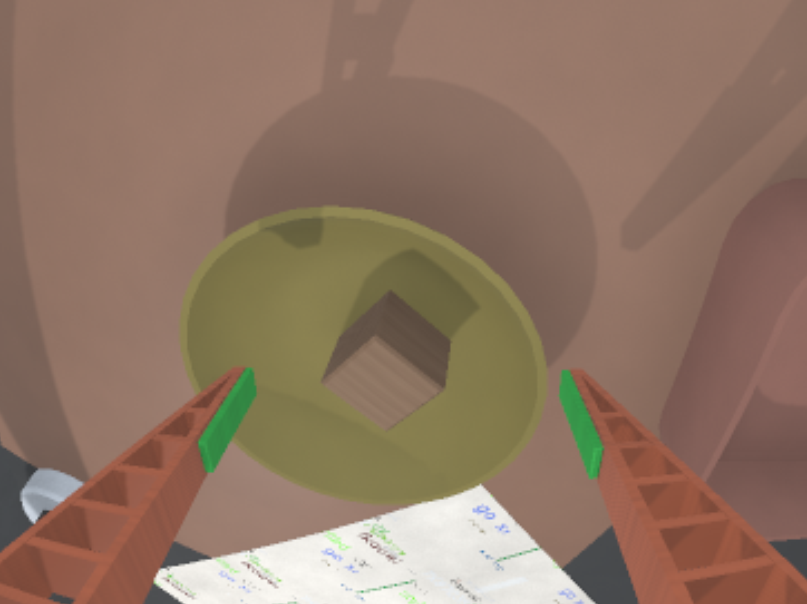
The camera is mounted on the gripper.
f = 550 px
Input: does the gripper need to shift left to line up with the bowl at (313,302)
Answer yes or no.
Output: Yes.
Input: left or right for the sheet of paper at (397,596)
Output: Left.
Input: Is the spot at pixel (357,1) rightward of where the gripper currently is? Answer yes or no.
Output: No.
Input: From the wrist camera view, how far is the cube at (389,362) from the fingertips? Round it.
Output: 1 cm.
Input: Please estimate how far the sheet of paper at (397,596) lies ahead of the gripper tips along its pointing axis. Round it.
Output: 8 cm.
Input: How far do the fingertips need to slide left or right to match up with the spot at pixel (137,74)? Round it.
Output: Left 9 cm.
